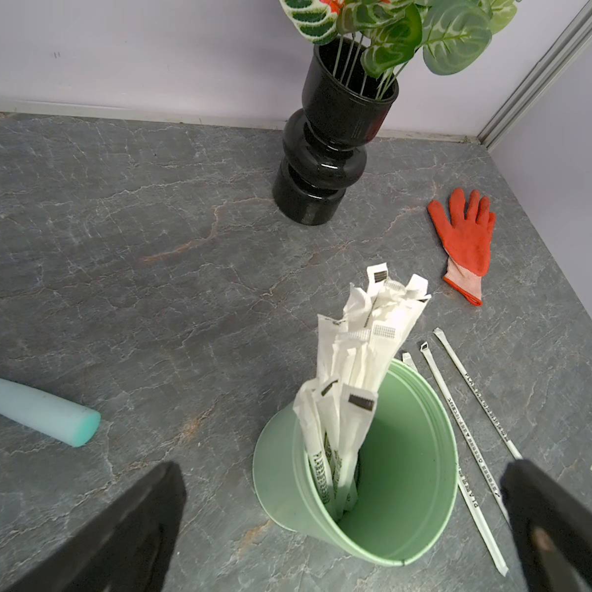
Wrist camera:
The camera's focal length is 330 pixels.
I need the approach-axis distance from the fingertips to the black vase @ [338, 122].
293 millimetres

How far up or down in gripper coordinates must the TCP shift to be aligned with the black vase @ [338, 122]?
up 80 millimetres

